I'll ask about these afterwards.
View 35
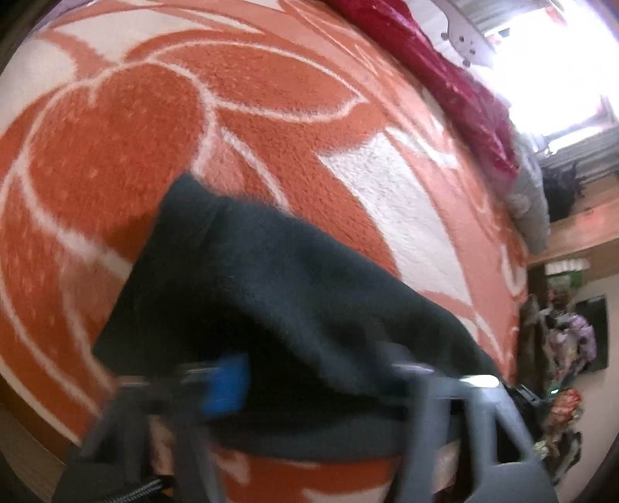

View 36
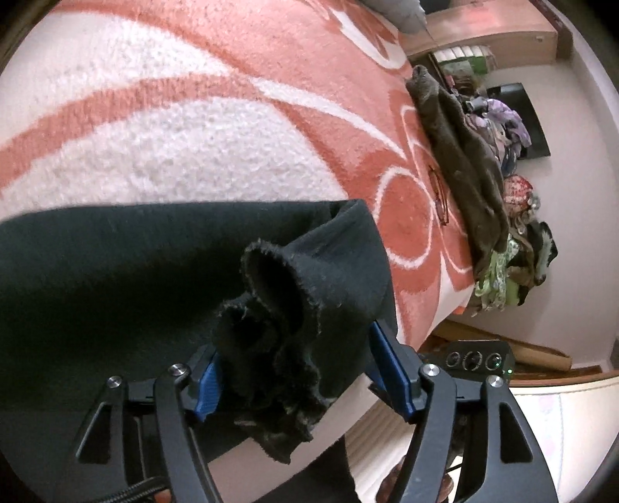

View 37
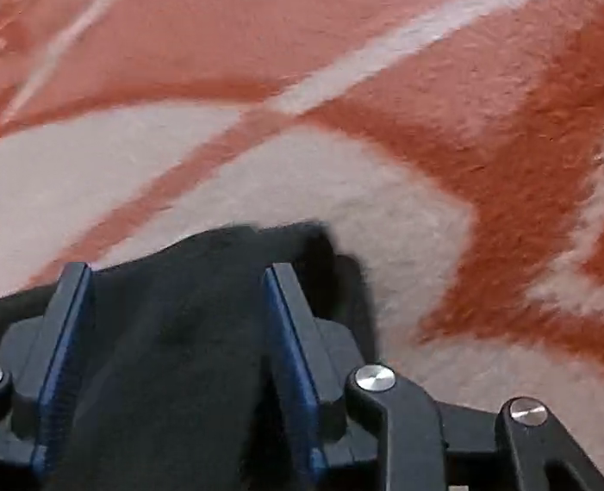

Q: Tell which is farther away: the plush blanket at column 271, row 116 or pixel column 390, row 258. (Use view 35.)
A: pixel column 390, row 258
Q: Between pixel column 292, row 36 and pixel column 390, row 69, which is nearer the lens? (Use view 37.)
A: pixel column 390, row 69
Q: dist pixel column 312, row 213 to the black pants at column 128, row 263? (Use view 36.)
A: 11.8 centimeters
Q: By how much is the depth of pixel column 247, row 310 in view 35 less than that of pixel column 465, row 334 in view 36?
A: 166.8 centimeters
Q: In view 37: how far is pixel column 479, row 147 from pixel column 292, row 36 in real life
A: 15.9 centimeters
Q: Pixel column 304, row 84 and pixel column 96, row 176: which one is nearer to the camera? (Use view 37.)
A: pixel column 304, row 84
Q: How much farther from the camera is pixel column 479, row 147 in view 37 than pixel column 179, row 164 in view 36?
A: 9.6 centimeters
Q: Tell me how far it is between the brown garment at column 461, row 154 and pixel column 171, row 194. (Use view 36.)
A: 64.5 centimeters
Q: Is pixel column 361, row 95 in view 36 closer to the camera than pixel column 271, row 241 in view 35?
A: no
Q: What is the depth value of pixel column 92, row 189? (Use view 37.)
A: 35.9 centimeters
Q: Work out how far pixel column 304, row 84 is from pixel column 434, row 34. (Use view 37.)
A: 8.1 centimeters
